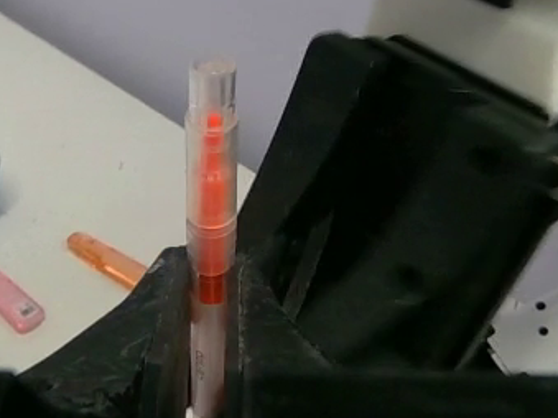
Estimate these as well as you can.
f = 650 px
Which is further off, the surface at (254,295) or the surface at (37,318)? The surface at (37,318)
Depth estimate for the surface at (170,0), please. Measure in centimeters. 76.4 cm
how far away is the surface at (520,250) from the surface at (244,311)
Measure in centimeters. 9.3 cm
